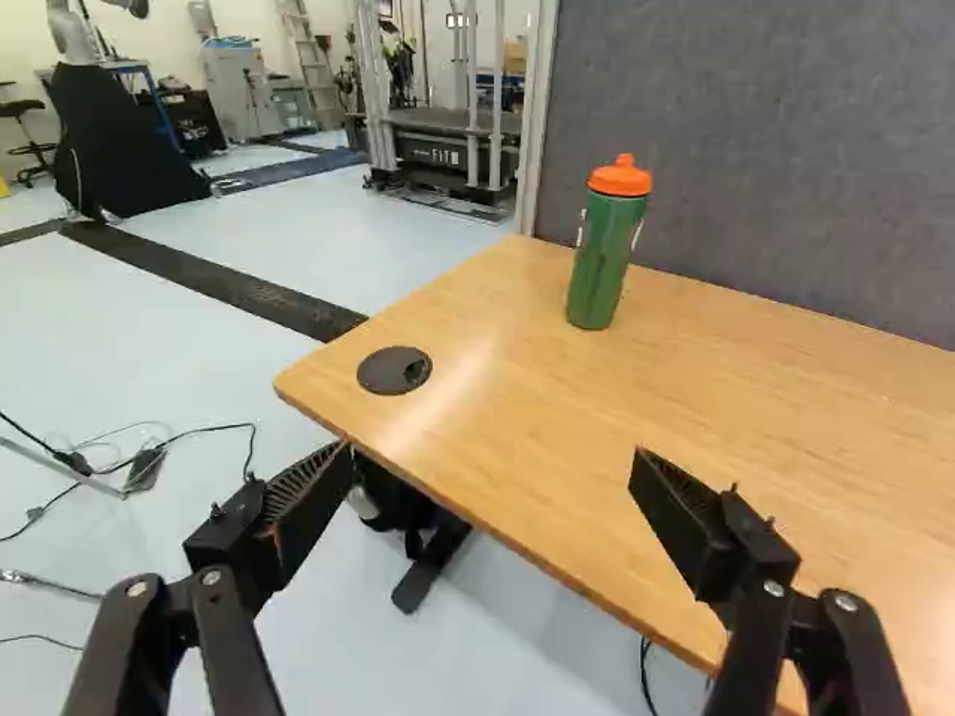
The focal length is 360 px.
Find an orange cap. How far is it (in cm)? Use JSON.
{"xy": [620, 181], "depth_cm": 40.0}
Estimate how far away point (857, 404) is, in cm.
42.3
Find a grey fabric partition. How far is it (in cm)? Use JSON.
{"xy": [746, 149], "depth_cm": 55.1}
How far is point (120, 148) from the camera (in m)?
2.530
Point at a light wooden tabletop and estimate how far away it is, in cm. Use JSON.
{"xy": [776, 388], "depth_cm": 44.1}
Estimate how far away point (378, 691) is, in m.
0.732
